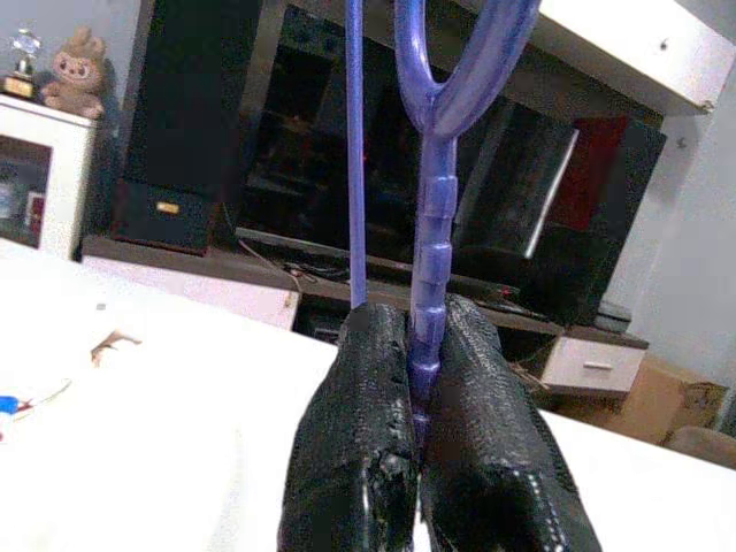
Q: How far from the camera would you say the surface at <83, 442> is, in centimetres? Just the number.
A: 26.1
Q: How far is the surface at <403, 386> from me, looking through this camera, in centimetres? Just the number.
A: 6.9
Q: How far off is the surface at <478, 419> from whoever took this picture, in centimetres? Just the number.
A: 6.3
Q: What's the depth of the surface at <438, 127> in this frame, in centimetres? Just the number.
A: 7.0
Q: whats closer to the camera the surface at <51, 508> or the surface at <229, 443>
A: surface at <51, 508>
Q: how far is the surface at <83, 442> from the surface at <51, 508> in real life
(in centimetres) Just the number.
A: 5.2
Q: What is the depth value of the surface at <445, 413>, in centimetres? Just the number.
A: 6.7
